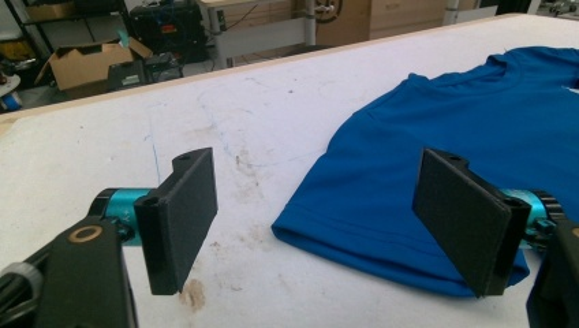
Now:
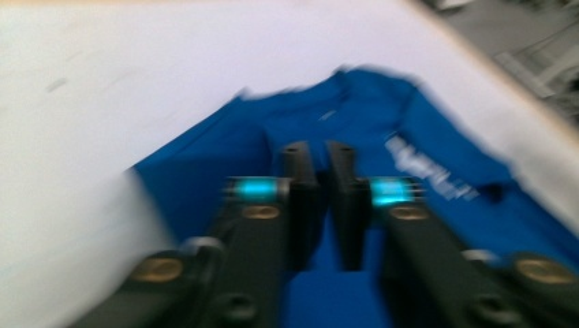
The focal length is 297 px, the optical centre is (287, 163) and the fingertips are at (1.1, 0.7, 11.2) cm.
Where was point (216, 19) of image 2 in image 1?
[374, 53]
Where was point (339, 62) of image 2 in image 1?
[488, 56]
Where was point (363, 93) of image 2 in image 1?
[526, 63]
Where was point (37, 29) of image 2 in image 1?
[272, 74]
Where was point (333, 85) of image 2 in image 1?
[490, 66]
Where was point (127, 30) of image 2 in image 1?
[320, 67]
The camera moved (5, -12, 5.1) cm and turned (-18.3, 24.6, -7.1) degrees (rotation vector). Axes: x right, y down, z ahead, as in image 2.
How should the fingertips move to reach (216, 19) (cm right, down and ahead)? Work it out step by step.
In image 1: (374, 53)
Lens distortion: small
With the camera's turn undone = (374, 53) rotated by (18.3, -24.6, 7.1) degrees = (268, -60)
Shift in y = -60 − 19 = -79 px
Pixels from centre = -60 − 163 = -223 px
Depth = (focal length × move down − pixels from centre × move ahead) / shift = (297 × (-12) − (-223) × 5.1) / (-79) = (-3564 − (-1137.3)) / (-79) = -2426.7 / (-79) = 30.7 cm
Right of the camera = (x − centre x) × depth / focal length = (216 − 287) × 30.7 / 297 = -7.3 cm
Down from the camera = (y − centre y) × depth / focal length = (19 − 163) × 30.7 / 297 = -14.9 cm
Offset = (right, down, depth) − fingertips = (-7.3, -14.9, 30.7) − (1.1, 0.7, 11.2) = (-8.4, -15.6, 19.5) cm
Between the fingers? no
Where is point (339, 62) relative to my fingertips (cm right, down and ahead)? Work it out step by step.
In image 1: (488, 56)
Lens distortion: small
With the camera's turn undone = (488, 56) rotated by (18.3, -24.6, 7.1) degrees = (369, -17)
Shift in y = -17 − 62 = -79 px
Pixels from centre = -17 − 163 = -180 px
Depth = (focal length × move down − pixels from centre × move ahead) / shift = (297 × (-12) − (-180) × 5.1) / (-79) = (-3564 − (-918)) / (-79) = -2646 / (-79) = 33.5 cm
Right of the camera = (x − centre x) × depth / focal length = (339 − 287) × 33.5 / 297 = 5.9 cm
Down from the camera = (y − centre y) × depth / focal length = (62 − 163) × 33.5 / 297 = -11.4 cm
Offset = (right, down, depth) − fingertips = (5.9, -11.4, 33.5) − (1.1, 0.7, 11.2) = (4.8, -12.1, 22.3) cm
Between the fingers? no
